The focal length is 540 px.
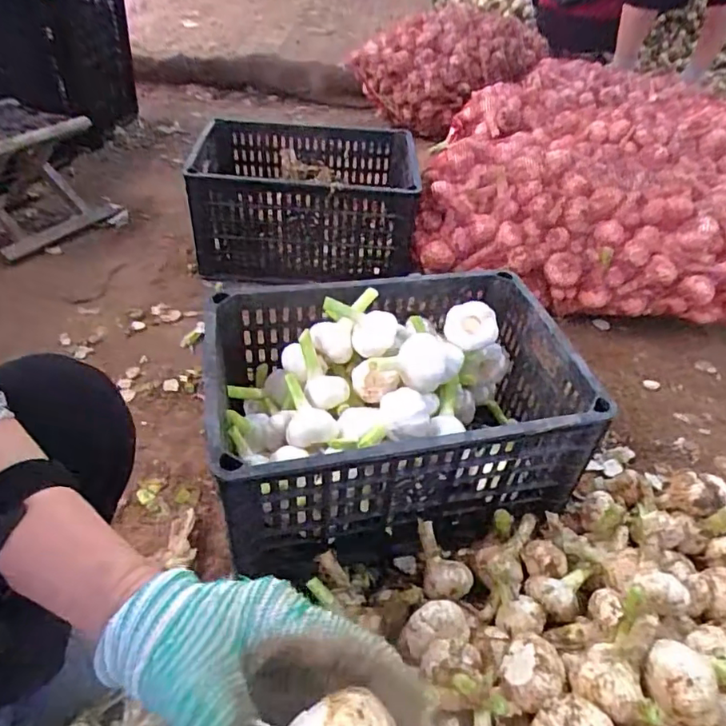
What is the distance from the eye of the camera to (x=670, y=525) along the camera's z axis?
705mm

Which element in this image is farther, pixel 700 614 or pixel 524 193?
pixel 524 193

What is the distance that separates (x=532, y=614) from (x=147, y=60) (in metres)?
2.181

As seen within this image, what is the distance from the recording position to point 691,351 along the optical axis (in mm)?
1145

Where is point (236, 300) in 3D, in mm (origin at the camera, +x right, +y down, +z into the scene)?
(-169, -83, 723)

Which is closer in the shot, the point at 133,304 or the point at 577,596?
the point at 577,596

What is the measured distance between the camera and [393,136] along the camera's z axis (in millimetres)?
1256

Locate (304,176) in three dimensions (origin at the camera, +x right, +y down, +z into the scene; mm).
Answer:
(-137, -436, 1271)

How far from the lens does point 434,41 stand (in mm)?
1617

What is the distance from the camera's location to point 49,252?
121.9 centimetres

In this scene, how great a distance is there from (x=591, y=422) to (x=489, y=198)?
2.093 ft

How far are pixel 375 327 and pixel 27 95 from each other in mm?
1619

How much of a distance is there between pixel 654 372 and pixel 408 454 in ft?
2.408

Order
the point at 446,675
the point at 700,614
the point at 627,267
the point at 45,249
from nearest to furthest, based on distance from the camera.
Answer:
the point at 446,675 < the point at 700,614 < the point at 627,267 < the point at 45,249

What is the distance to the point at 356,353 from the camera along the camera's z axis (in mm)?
724

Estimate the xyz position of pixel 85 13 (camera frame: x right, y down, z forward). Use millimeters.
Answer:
(-796, -1003, 1559)

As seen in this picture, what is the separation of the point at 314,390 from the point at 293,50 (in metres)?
1.866

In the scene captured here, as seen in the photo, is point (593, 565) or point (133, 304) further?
point (133, 304)

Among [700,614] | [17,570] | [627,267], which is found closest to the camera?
[17,570]

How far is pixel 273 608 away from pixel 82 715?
1.430ft

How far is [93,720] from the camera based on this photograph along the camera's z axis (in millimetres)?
534

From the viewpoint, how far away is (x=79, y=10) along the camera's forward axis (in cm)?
154.6

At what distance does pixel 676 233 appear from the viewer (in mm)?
1039
